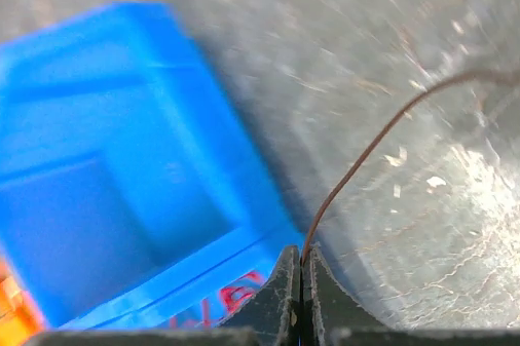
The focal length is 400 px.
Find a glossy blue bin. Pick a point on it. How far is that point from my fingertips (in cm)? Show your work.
Where the fingertips would meet: at (301, 258), depth ≈ 14.9 cm
Glossy blue bin: at (130, 197), depth ≈ 39.0 cm
Forward = object depth - fingertip depth = 39.0 - 14.9 = 24.1 cm
Right of the fingertips ≈ -17.1 cm
Down from the fingertips ≈ -2.9 cm
Straight-line distance = √(forward² + right² + down²) = √(24.1² + (-17.1)² + (-2.9)²) = 29.7 cm
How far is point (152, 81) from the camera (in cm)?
22.5
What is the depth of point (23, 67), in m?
0.207
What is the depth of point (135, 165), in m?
0.365
